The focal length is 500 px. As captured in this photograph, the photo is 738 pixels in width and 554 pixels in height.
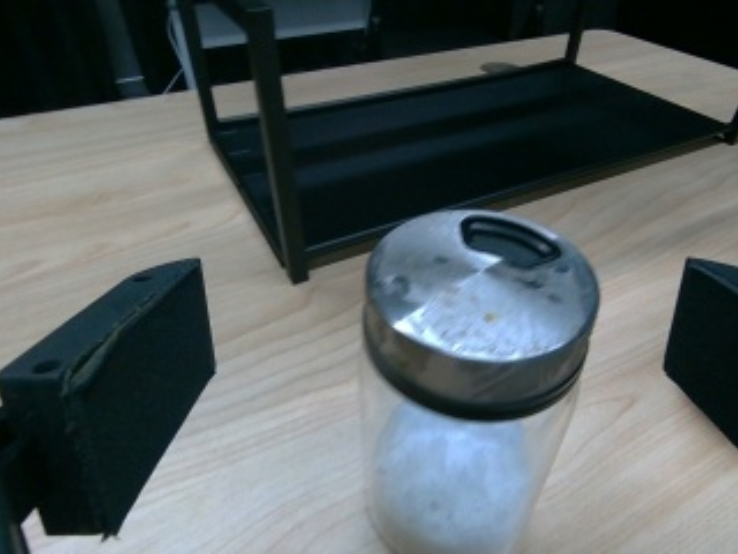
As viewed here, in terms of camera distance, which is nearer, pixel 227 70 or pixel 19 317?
pixel 19 317

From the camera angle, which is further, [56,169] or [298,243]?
[56,169]

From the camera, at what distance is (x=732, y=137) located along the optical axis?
0.453 meters

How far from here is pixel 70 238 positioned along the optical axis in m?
0.350

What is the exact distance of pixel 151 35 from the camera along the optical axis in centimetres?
219.3

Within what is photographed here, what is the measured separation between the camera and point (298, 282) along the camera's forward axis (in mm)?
311

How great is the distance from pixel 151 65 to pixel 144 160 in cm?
213.7

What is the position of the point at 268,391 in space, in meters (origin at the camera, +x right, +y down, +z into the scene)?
(-0.049, 0.057, 0.252)

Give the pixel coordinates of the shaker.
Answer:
(476, 370)

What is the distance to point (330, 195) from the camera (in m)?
0.360

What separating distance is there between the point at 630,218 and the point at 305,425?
287 millimetres

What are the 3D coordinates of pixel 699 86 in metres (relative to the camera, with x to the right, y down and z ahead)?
(0.394, -0.227, 0.569)

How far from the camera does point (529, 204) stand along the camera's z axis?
0.379 meters

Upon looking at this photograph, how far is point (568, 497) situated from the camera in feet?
0.684

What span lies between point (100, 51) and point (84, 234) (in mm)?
2210

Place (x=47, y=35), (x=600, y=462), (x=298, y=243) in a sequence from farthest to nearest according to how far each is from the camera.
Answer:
(x=47, y=35) → (x=298, y=243) → (x=600, y=462)

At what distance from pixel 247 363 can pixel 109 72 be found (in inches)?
93.54

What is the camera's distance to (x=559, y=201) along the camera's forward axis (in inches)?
15.05
